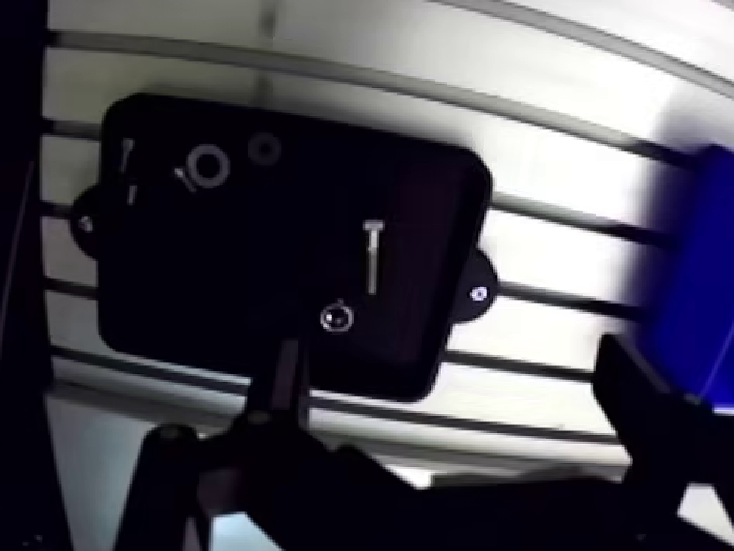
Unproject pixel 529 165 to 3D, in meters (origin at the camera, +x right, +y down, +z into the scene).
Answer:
(0.087, -0.059, 0.306)

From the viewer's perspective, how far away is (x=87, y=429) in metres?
0.367

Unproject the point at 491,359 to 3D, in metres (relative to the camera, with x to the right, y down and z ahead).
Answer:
(0.077, 0.052, 0.364)

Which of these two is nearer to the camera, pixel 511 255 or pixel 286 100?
pixel 286 100

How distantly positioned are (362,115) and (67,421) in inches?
11.04

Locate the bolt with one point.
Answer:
[374, 255]

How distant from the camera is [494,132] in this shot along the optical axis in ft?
0.980

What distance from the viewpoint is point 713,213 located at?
0.290m

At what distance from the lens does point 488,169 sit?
11.55 inches

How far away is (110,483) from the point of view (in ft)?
1.274

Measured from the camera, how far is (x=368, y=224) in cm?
29.6

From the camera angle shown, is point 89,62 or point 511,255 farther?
point 511,255

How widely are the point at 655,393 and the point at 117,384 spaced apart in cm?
33.3

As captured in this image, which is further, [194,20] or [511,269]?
[511,269]

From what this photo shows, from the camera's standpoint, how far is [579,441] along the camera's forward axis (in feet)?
1.283

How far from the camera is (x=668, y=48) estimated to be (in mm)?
276

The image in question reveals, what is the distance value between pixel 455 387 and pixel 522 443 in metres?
0.072

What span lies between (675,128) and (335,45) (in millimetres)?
191
